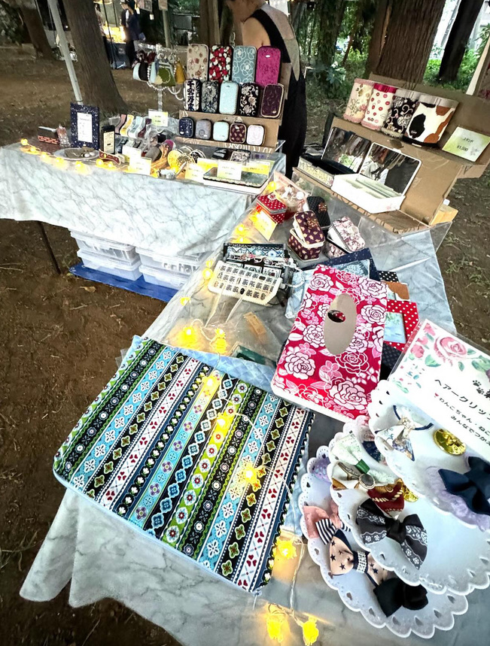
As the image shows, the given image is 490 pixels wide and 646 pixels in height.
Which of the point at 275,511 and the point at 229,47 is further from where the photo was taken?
the point at 229,47

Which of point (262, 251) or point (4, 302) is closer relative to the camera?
point (262, 251)

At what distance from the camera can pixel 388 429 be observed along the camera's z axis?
2.31ft

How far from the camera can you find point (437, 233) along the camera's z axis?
187 centimetres

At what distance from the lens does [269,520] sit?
0.84 metres

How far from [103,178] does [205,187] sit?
721mm

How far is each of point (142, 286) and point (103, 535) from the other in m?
2.20

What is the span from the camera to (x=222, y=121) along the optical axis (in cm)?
225

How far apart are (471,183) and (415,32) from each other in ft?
9.14

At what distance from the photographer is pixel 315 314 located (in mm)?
1089

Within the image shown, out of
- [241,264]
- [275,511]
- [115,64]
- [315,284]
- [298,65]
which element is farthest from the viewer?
[115,64]

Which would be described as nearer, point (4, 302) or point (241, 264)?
point (241, 264)

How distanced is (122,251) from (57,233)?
1264mm

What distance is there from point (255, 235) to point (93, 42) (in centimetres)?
490

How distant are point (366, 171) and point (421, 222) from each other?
447 mm

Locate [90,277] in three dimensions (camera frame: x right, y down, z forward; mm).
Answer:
(-1342, -405, 2928)

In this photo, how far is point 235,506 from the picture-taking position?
0.85m

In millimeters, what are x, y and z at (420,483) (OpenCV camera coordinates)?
(329, 299, 677)

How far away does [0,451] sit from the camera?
1952mm

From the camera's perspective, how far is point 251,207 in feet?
6.46

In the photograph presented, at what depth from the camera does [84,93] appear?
489 cm

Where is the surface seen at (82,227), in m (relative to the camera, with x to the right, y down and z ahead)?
(-1.23, -0.73, 2.52)

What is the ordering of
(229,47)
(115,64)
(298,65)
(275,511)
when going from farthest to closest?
1. (115,64)
2. (298,65)
3. (229,47)
4. (275,511)
